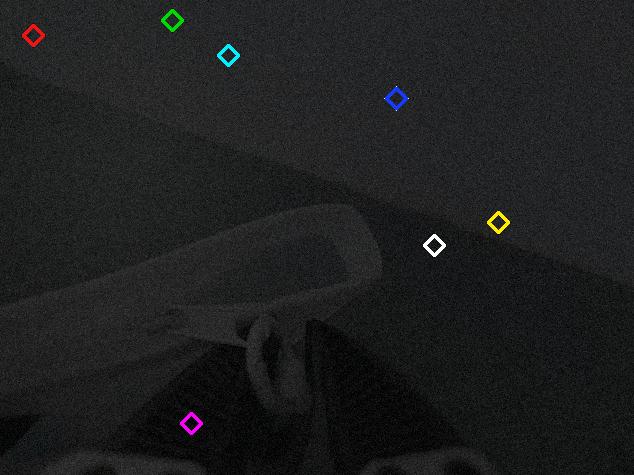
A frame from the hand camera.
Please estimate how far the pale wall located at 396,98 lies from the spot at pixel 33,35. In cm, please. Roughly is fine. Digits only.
41
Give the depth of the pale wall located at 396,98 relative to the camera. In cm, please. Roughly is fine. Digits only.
43
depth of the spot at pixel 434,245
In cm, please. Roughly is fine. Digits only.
45
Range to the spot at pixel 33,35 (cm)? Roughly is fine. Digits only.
49
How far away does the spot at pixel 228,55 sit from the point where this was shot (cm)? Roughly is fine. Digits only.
46
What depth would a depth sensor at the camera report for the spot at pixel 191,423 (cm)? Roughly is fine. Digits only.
9
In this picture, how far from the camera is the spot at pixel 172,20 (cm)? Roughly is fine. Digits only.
45
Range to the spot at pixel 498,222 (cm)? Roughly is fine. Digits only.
48
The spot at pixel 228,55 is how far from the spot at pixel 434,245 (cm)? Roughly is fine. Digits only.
29
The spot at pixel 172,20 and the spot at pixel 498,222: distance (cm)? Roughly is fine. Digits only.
40
